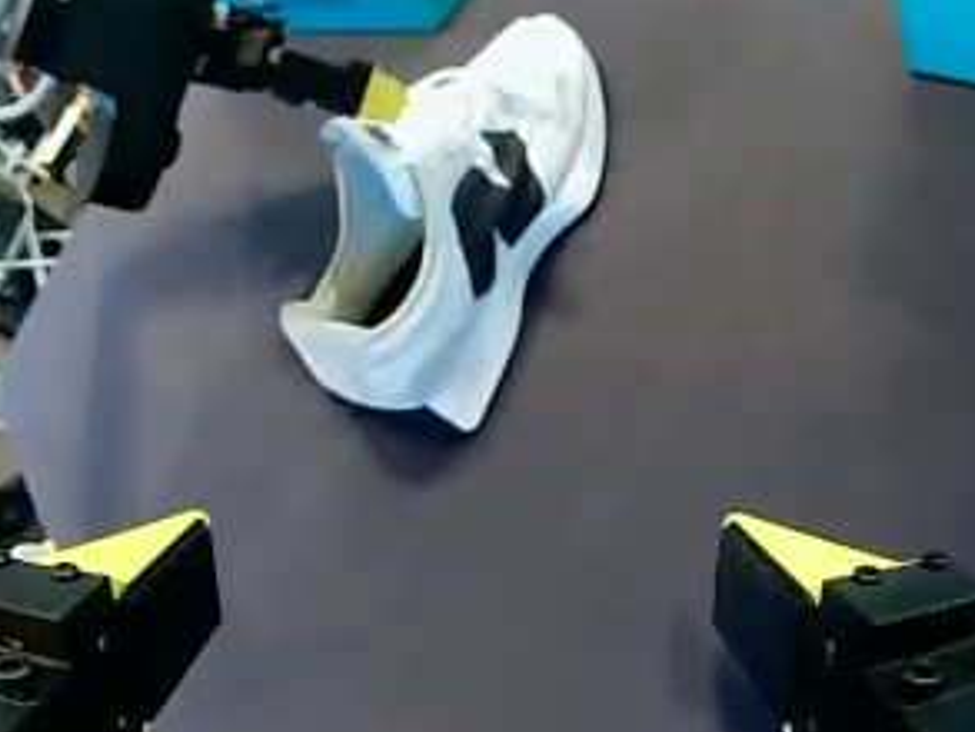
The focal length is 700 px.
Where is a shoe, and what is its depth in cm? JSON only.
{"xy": [464, 187], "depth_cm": 38.2}
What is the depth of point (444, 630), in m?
0.354
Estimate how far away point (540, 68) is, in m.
0.421
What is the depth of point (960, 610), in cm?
6.1
